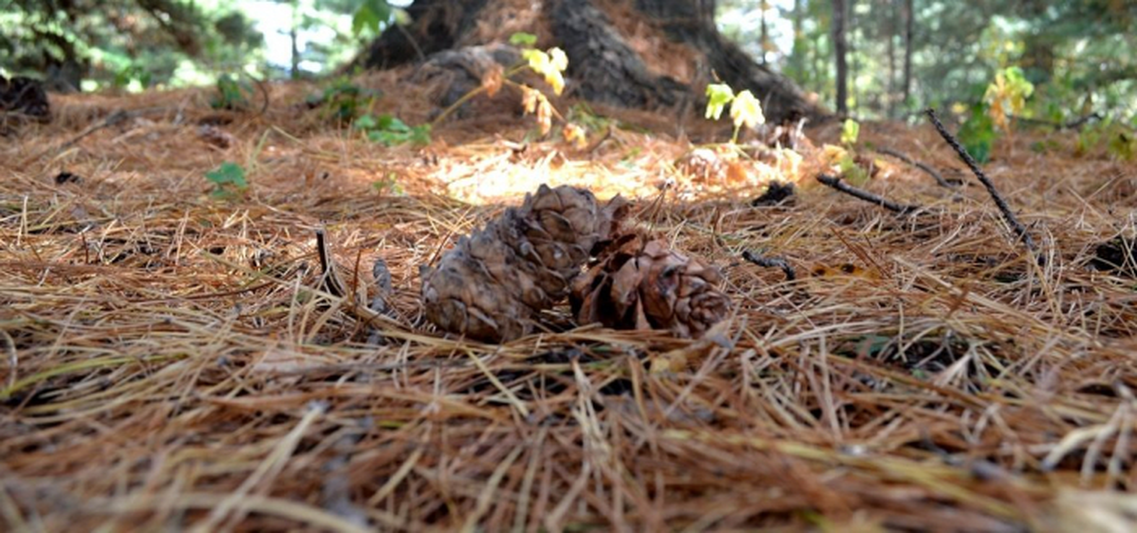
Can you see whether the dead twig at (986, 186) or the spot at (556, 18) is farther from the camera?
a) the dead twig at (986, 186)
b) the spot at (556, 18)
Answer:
b
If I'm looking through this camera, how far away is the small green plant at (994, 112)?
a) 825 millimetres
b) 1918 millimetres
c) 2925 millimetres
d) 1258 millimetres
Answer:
d
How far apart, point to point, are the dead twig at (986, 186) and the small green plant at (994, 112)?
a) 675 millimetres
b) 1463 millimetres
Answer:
a
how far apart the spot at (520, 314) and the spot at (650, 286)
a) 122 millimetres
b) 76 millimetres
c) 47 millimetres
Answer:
b
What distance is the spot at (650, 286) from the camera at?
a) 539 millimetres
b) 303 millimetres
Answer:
a
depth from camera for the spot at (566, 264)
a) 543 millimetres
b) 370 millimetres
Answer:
a
